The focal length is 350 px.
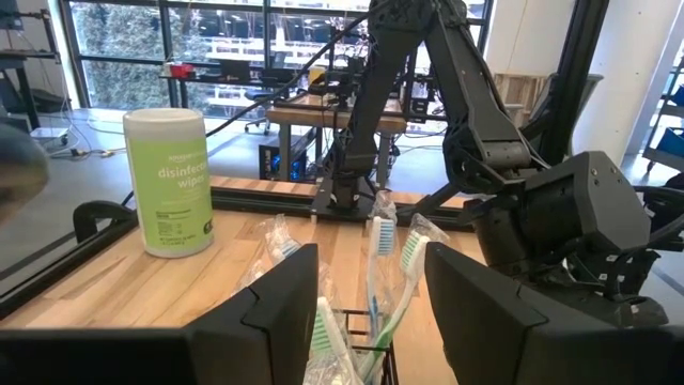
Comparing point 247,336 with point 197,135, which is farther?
point 197,135

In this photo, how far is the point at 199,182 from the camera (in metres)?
0.521

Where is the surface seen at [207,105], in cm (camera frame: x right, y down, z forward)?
(-168.5, -111.7, 426.2)

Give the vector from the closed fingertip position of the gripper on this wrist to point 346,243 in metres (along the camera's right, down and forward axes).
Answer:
(-0.006, 0.065, 0.501)

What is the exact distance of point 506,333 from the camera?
6.4 cm

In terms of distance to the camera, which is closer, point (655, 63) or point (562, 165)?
point (562, 165)

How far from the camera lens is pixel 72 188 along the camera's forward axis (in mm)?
2835

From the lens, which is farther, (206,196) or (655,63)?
(655,63)

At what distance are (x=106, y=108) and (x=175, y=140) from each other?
521.7cm

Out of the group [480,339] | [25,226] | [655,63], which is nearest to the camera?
[480,339]

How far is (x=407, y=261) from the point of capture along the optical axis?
0.771 feet

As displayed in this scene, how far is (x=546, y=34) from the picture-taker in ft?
12.442

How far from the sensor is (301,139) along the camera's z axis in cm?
260.6

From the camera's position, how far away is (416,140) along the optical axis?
413.5cm

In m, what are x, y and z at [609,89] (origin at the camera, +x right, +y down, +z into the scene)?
(2.831, -1.134, 3.649)

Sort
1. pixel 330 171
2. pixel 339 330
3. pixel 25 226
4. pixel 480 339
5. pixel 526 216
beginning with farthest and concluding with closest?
1. pixel 25 226
2. pixel 330 171
3. pixel 526 216
4. pixel 339 330
5. pixel 480 339

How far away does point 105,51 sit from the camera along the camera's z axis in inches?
172.59

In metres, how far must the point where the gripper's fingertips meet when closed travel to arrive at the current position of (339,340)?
0.163

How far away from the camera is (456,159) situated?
339 mm

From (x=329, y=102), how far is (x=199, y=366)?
2.102 meters

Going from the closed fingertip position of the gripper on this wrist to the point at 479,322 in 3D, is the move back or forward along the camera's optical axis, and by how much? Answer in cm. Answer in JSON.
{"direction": "back", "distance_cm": 3.6}

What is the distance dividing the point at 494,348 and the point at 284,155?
2.079 metres

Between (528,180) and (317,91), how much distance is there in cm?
191.8

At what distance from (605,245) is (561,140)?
43.1 cm

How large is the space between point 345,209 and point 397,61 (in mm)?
301

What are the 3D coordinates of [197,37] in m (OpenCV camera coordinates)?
(-1.834, -1.967, 4.285)

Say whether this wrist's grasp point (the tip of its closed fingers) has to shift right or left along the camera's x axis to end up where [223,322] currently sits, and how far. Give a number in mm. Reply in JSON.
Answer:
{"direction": "left", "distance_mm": 31}
